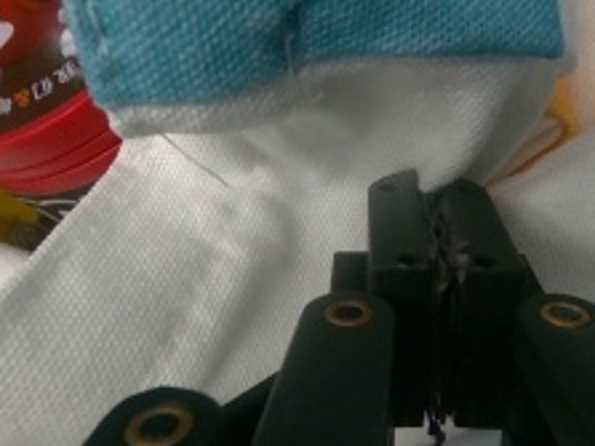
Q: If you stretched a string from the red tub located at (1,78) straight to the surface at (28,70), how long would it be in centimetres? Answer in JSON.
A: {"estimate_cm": 0.6}
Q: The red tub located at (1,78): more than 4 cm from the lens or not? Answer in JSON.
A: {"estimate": true}
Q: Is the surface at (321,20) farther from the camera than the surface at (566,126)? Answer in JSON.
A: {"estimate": false}
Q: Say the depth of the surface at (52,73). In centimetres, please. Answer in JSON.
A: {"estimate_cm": 10.1}
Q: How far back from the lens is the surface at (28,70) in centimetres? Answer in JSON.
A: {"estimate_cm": 10.3}
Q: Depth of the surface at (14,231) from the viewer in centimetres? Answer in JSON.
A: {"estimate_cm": 16.1}
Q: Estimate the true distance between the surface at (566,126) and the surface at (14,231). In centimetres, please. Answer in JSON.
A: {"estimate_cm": 13.8}
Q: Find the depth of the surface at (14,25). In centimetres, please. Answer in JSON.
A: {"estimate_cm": 10.8}
